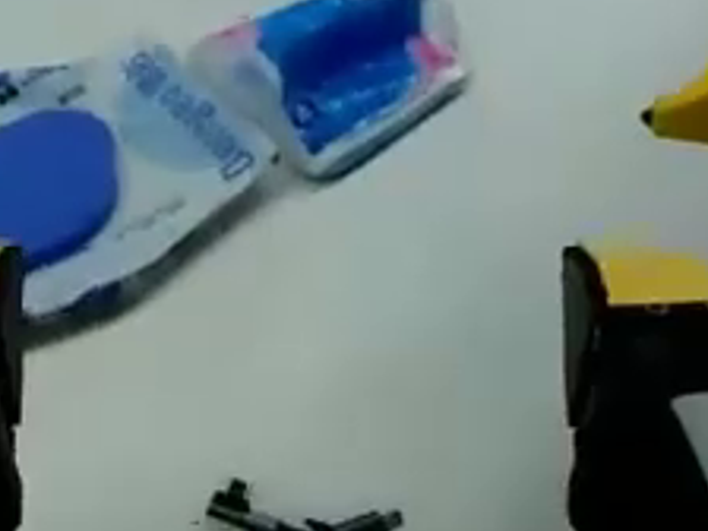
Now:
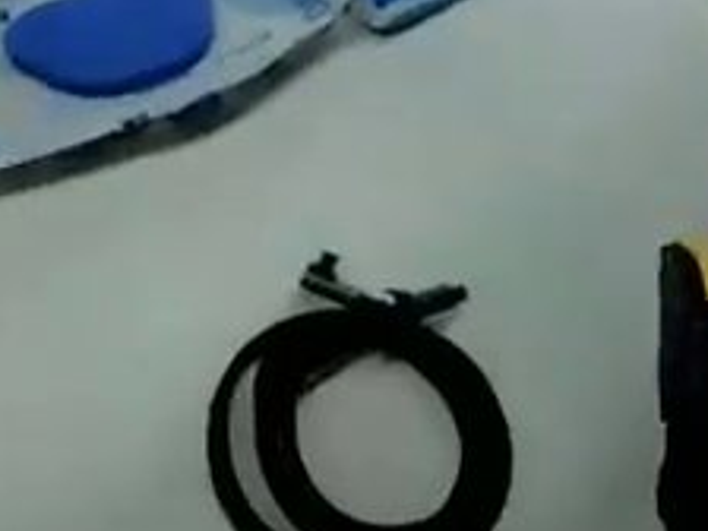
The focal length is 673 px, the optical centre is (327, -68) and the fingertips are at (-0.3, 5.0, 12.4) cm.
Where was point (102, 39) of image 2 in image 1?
out of view
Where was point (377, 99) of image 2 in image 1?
[310, 262]
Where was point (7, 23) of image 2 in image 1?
out of view
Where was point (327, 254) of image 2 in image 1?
[236, 481]
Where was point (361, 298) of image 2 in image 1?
[278, 528]
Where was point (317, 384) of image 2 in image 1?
out of view
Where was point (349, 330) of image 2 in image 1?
out of view
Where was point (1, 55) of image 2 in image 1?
out of view
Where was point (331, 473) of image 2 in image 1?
out of view
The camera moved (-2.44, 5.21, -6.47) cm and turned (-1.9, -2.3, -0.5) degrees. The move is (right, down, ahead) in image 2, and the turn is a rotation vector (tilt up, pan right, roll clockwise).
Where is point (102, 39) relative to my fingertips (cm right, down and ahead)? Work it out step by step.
Match in image 1: out of view, so can't triangulate
Estimated depth ≈ 31.5 cm
Right of the camera ≈ -11.1 cm
Down from the camera ≈ 5.3 cm
Offset = (right, down, depth) - fingertips = (-11.1, 5.3, 31.5) - (-0.3, 5.0, 12.4) = (-10.8, 0.3, 19.1) cm
If I closed now, would that point be between the fingertips? no
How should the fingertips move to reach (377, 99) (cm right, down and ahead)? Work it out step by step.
Match in image 1: (310, 262)
Lens distortion: too large to triangulate
Estimated depth ≈ 33.0 cm
Right of the camera ≈ 2.5 cm
Down from the camera ≈ 8.4 cm
Offset = (right, down, depth) - fingertips = (2.5, 8.4, 33.0) - (-0.3, 5.0, 12.4) = (2.8, 3.4, 20.6) cm
If I closed now, would that point be between the fingertips? no
